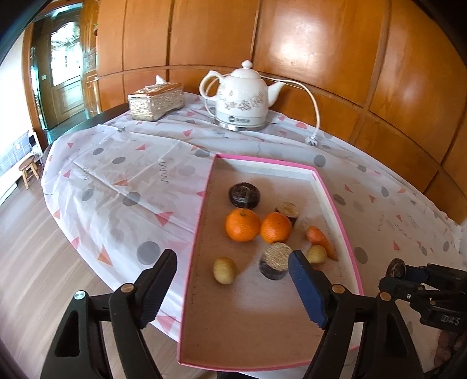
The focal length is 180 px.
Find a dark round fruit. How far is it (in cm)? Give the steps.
Position in the image: (244, 195)
Edge pixels: (229, 193), (259, 196)
Apparent size = √((259 − 229)² + (196 − 193)²) = 30 px
Actual size ≈ 4.3 cm
Distance = focal length × actual size / apparent size = 180 × 4.3 / 30 = 25.8 cm
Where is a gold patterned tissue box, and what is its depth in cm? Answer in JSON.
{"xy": [153, 101], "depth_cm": 44.1}
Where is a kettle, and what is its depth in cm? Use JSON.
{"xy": [244, 98], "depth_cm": 39.5}
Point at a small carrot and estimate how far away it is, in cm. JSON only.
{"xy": [315, 236], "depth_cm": 21.1}
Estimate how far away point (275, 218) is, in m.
0.20
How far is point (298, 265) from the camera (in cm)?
9.7
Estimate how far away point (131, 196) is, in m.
0.25
